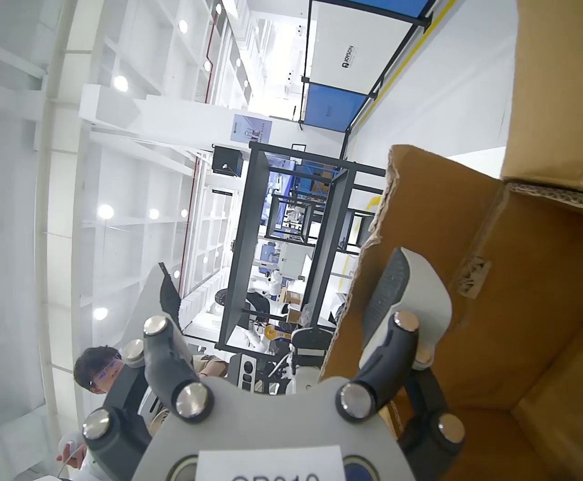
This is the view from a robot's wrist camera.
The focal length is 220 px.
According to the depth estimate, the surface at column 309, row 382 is 30.3 cm from the camera.
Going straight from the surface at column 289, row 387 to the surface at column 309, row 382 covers 3.5 cm.
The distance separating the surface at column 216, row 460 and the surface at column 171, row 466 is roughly 1.1 cm.
